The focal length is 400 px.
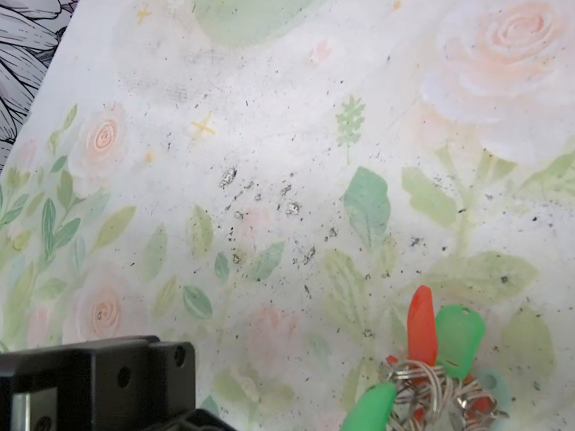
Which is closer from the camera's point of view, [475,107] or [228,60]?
[475,107]

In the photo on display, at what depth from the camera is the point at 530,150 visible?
21.4 centimetres

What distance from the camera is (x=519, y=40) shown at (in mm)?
236

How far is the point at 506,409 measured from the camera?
0.180 meters

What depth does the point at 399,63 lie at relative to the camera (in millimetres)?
276

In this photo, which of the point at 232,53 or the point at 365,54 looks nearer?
the point at 365,54

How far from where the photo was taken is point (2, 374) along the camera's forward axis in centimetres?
11.0

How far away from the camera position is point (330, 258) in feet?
0.846

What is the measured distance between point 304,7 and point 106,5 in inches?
11.56

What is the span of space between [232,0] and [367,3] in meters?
0.143

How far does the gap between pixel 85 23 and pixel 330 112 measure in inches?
15.44

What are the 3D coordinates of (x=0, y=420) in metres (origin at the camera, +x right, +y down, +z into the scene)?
(-0.077, 0.053, 0.110)

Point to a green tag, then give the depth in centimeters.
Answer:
[360, 428], 11.7 centimeters

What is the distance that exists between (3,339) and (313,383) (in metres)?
0.366

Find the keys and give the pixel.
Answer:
(431,379)

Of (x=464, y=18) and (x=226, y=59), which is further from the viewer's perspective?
(x=226, y=59)

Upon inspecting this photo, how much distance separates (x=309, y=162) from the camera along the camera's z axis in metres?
0.291

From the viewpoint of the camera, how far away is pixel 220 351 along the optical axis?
0.922 ft

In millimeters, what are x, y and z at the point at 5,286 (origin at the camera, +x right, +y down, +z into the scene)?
(-306, 76, 458)
